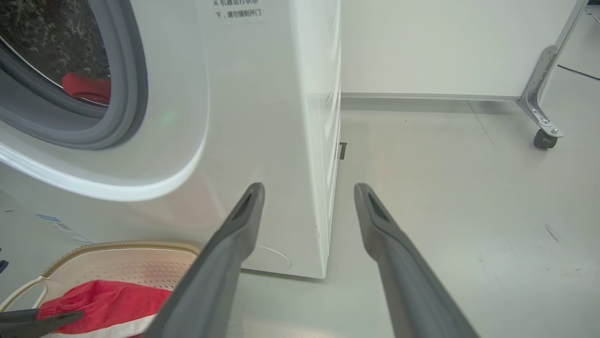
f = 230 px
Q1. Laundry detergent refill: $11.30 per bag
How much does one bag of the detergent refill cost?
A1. $11.30

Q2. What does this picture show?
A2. It shows a gripper's view of the front of a white washing machine with a laundry basket on the floor beside it.

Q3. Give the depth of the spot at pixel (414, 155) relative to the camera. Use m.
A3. 0.628 meters

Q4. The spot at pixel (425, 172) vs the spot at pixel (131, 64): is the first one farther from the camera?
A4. Yes

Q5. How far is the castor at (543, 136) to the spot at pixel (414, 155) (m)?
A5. 0.343 meters

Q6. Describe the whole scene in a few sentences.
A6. A white front-loading washing machine stands on a pale, smooth floor, with its round opening at the upper left and something red visible inside. Below it is a light-coloured basket with red and white fabric in it, and a white panel with a wheeled metal foot stands in the background. Two grey gripper fingers reach in from the bottom of the view.

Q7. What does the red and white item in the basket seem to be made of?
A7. Fabric

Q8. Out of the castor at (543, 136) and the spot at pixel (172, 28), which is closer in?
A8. The spot at pixel (172, 28)

